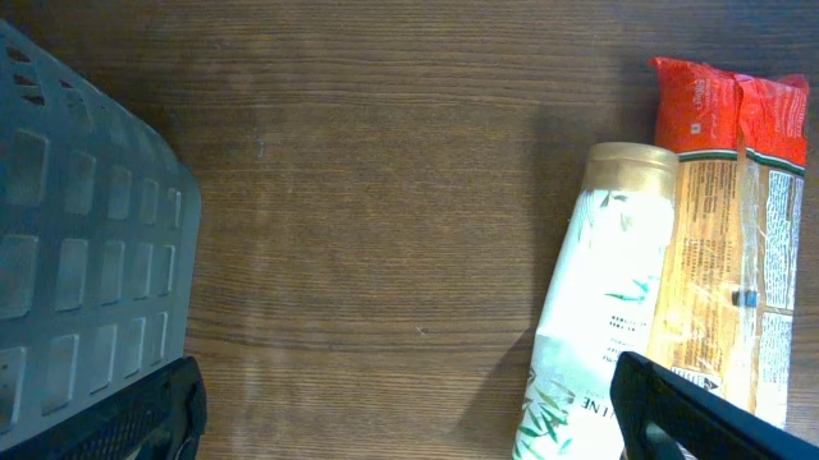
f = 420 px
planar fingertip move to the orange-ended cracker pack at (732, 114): Right 180 millimetres, up 30 millimetres.
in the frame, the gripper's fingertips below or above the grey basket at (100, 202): Below.
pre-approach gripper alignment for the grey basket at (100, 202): Left 127 millimetres, up 8 millimetres.
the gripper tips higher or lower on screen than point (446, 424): Higher.
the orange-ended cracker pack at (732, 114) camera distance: 229 millimetres.
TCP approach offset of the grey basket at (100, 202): 86 millimetres.
